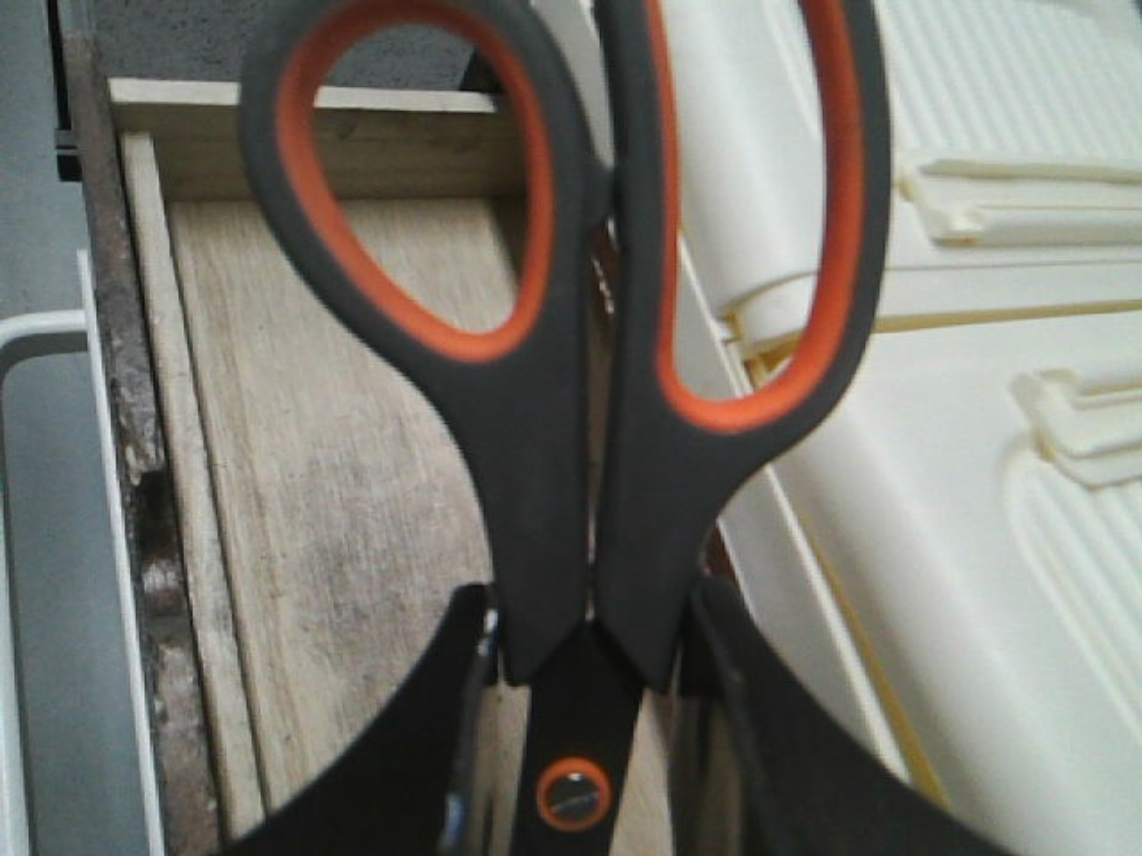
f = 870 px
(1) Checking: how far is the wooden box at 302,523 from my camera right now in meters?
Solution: Estimated at 0.279 metres.
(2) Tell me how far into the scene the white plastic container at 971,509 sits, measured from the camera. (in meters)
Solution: 0.189 metres or so.
